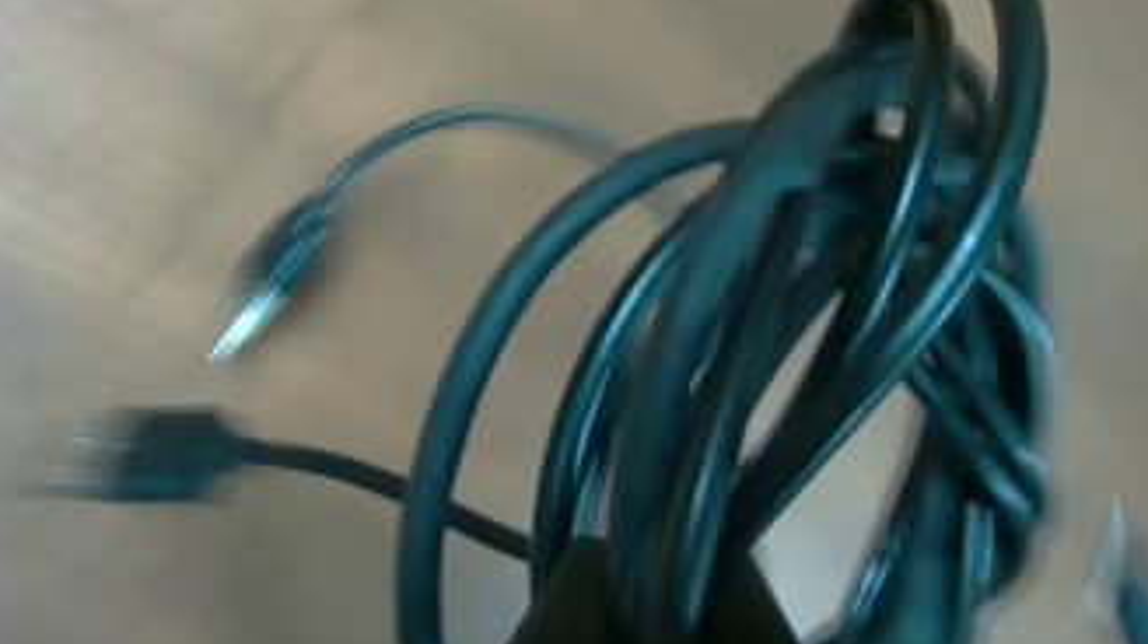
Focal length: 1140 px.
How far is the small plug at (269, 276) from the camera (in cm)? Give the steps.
Real span: about 4.1 cm
Endpoints: (210, 354), (330, 199)
Apparent span = sqrt((330 - 210)^2 + (354 - 199)^2) = 196 px
Distance from the camera = focal length * real span / apparent span = 1140 * 4.1 / 196 = 23.8 cm
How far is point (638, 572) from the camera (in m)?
0.09
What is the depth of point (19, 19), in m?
0.22
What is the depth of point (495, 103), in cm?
27.6
